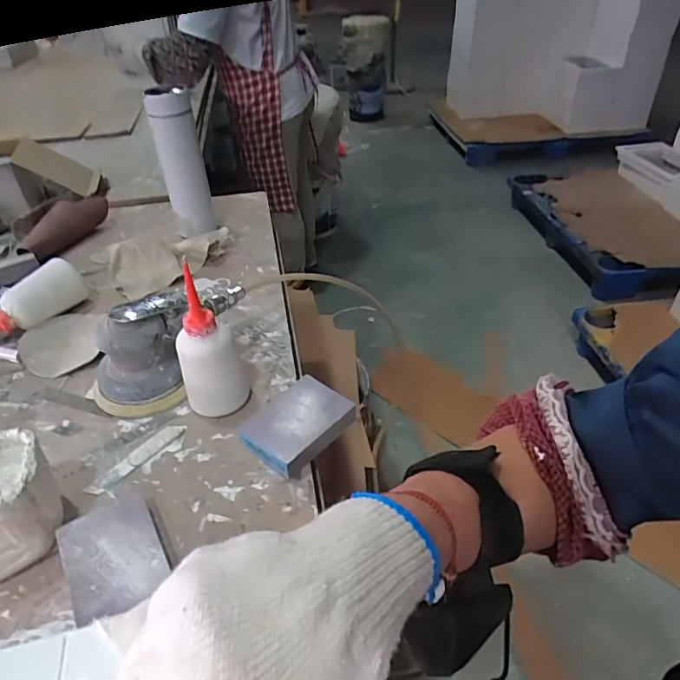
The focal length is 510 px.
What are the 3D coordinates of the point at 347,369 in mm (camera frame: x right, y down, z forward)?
(17, 69, 1203)

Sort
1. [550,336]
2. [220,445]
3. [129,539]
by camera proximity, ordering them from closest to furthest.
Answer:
[129,539], [220,445], [550,336]

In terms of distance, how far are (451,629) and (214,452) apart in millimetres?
310

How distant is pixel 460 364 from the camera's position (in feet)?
5.89

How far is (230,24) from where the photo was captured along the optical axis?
4.771 feet

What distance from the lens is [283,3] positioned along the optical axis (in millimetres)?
1565

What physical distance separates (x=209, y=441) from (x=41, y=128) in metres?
1.18

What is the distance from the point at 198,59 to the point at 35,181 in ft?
2.57

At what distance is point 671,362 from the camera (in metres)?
0.25

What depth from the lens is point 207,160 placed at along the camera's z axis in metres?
2.23

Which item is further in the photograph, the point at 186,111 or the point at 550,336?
the point at 550,336

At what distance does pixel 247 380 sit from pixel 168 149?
1.297 feet

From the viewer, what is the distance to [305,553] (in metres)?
0.19

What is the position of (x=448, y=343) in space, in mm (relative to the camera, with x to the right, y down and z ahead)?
(391, 11, 1823)

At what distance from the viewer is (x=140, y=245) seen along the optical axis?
763mm

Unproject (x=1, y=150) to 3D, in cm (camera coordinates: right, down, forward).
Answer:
(-61.2, -34.3, 91.7)

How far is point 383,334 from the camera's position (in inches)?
71.52

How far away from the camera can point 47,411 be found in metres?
0.56

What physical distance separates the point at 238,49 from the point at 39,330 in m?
1.26

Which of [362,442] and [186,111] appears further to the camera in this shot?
[362,442]

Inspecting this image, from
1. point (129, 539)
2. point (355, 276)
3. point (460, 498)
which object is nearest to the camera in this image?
point (460, 498)

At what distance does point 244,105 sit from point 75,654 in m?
1.79

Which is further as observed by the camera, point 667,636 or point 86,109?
point 86,109
